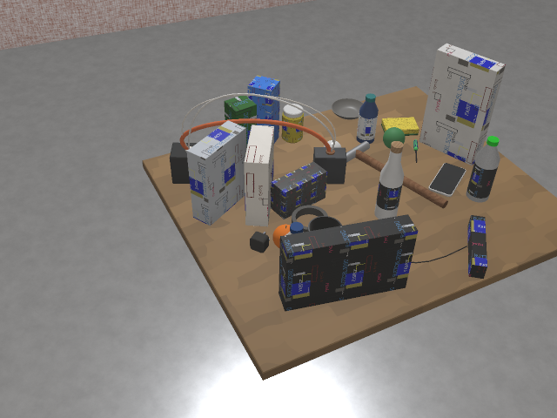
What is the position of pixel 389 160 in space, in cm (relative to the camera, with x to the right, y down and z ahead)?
(27.9, -12.2, 162.1)

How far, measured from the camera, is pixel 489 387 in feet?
7.35

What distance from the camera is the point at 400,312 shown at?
1.49 meters

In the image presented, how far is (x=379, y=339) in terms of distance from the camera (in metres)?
2.39

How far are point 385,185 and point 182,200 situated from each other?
556mm

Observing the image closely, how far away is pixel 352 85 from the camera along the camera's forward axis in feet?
12.29

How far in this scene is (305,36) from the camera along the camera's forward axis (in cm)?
420.3

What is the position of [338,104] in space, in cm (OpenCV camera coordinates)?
(19.7, -34.7, 212.9)

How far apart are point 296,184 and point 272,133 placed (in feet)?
0.48

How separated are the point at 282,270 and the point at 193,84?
249.9 centimetres

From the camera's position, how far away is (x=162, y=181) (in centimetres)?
183.7

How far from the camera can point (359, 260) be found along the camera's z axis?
1.44m

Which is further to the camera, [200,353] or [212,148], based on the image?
[200,353]

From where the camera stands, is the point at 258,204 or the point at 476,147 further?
the point at 476,147

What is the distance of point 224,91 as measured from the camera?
367.9cm

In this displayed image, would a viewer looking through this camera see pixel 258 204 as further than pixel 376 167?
No

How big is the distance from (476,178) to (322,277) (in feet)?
1.92
